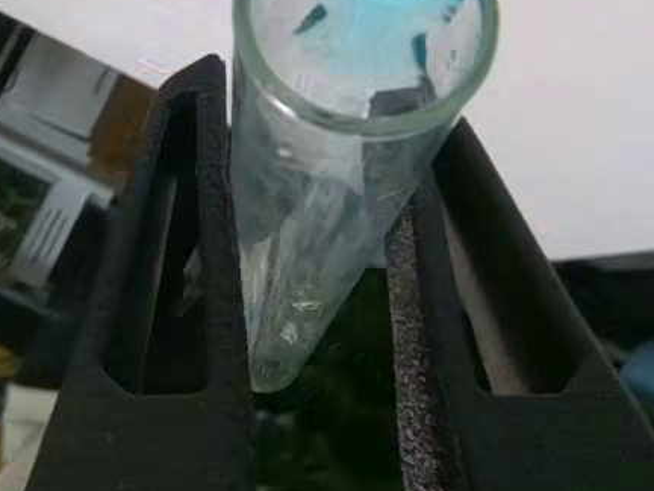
How far into the scene is the surface at column 594, row 17, counting from the camera? -> approximately 0.257 meters
Please tell me the depth of the surface at column 621, row 299 as seen from the camera. -> approximately 2.067 meters
Which is closer to the camera if you compare the surface at column 588, row 432 and the surface at column 533, row 156? -> the surface at column 588, row 432
How far away does the surface at column 503, row 143 sit from the point where this was shot? -> approximately 0.372 meters
Report the depth value at the surface at column 150, row 58. -> approximately 0.454 meters
